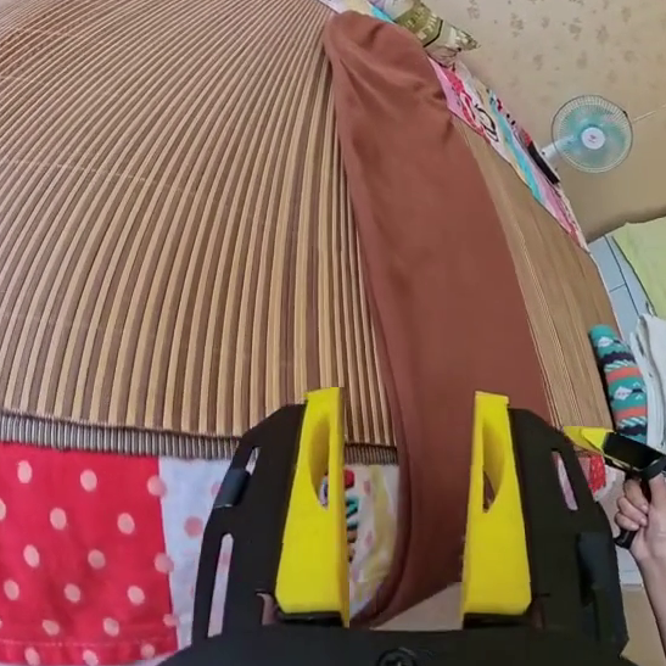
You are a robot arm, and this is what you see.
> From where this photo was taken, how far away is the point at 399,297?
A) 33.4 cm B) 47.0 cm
A)
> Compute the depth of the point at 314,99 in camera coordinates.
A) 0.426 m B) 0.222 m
A)
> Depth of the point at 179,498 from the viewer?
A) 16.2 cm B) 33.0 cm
A)
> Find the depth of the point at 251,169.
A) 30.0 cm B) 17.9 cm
A)
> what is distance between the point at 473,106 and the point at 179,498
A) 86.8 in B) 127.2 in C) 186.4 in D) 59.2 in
D)
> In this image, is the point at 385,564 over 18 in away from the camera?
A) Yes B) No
B)
